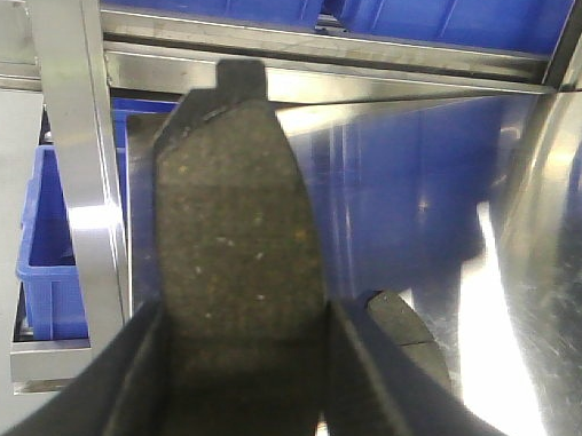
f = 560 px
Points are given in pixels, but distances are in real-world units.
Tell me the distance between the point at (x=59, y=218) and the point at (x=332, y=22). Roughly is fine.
Straight line: 594 millimeters.
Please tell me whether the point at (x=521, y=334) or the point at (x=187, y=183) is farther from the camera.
The point at (x=521, y=334) is further.
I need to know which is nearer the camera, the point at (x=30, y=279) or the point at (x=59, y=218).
The point at (x=30, y=279) is nearer.
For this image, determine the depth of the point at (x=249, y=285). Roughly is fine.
It's roughly 110 millimeters from the lens.
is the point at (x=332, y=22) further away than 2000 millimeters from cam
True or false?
false
